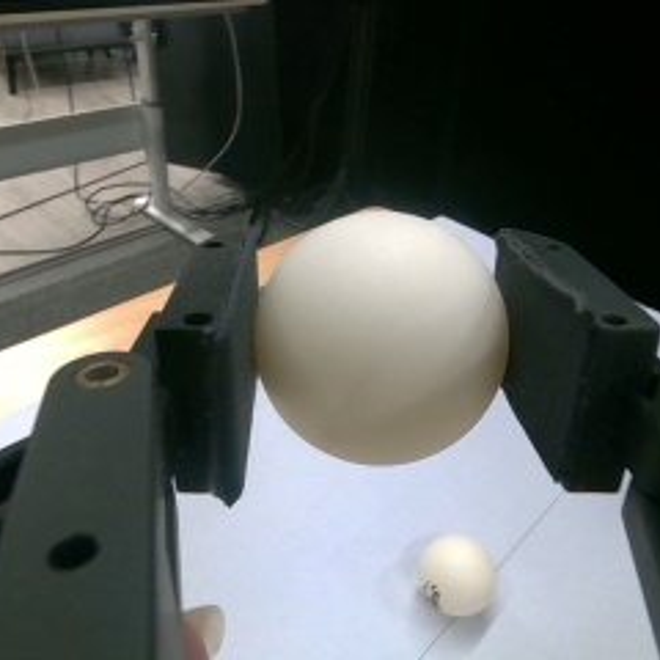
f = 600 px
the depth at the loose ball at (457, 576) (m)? 0.297m
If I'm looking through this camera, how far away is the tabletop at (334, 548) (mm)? 344mm
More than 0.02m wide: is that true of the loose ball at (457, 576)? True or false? true
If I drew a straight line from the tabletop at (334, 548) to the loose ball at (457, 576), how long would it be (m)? 0.078m
